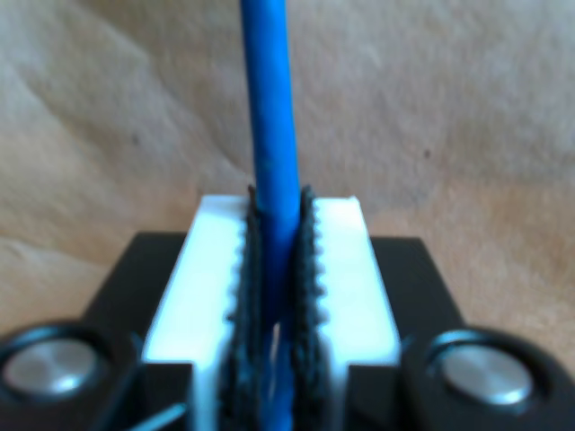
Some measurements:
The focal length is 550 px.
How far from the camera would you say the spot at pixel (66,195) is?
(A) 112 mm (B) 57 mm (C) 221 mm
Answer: (A)
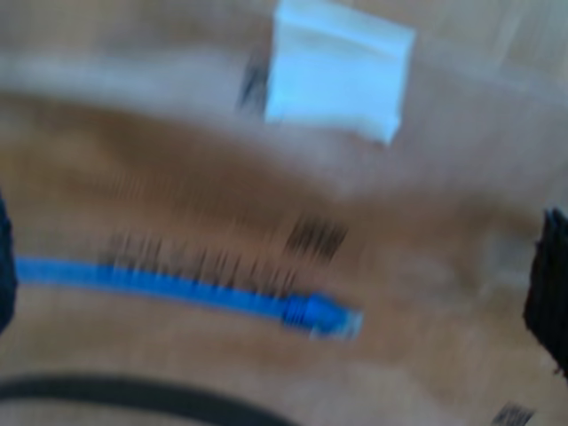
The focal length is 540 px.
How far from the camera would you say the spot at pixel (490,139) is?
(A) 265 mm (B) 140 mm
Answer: (A)
